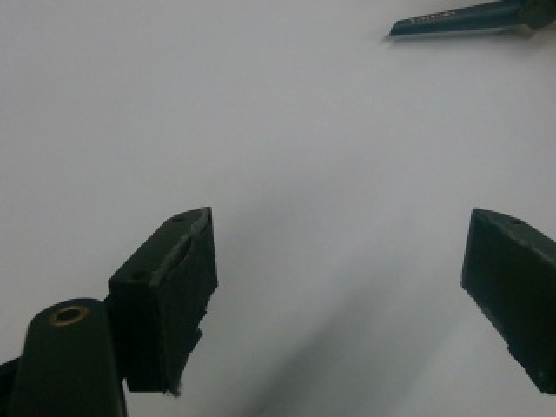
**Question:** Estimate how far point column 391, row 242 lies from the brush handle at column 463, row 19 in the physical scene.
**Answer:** 18.2 cm.

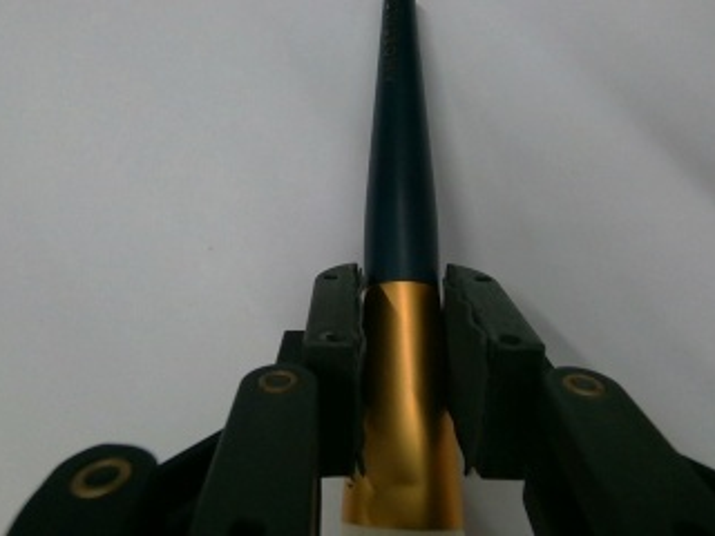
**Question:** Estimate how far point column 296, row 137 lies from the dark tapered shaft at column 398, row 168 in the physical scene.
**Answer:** 5.2 cm.

